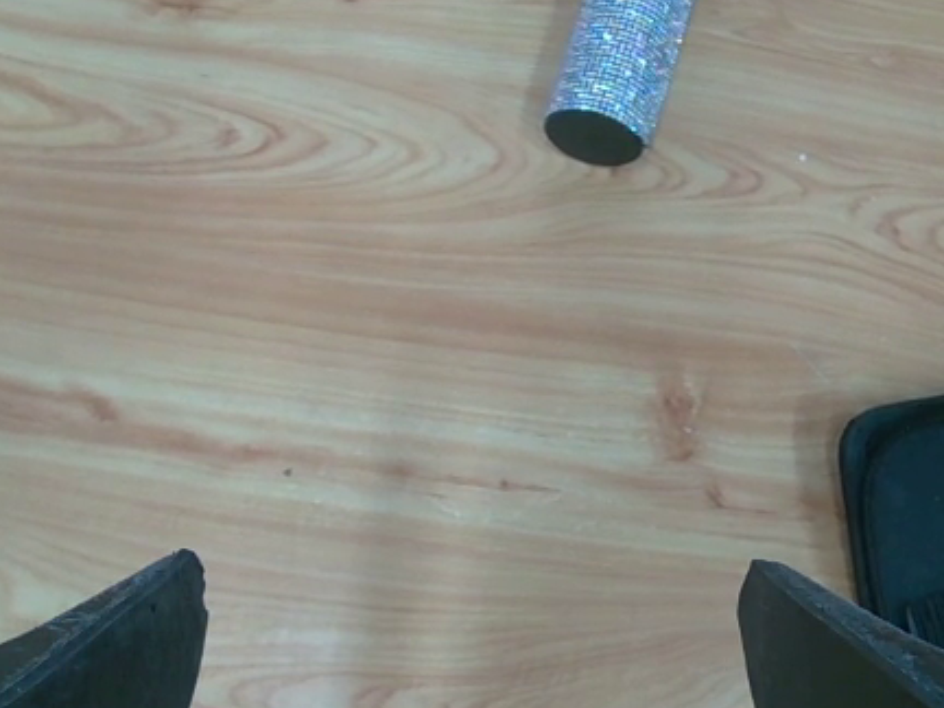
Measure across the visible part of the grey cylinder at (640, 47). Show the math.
True span ~ 3.8 cm
Edge pixels: (576, 27), (676, 58)
Span in the image = sqrt((676 - 576)**2 + (58 - 27)**2) = 105 px
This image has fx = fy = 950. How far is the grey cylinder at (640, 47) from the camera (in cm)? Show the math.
Distance = focal length * true span / span in the image = 950 * 3.8 / 105 = 34.4 cm
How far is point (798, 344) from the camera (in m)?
0.354
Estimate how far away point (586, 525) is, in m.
0.339
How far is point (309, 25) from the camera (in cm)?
37.0
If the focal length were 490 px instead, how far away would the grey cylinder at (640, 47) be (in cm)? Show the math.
Distance = focal length * true span / span in the image = 490 * 3.8 / 105 = 17.7 cm
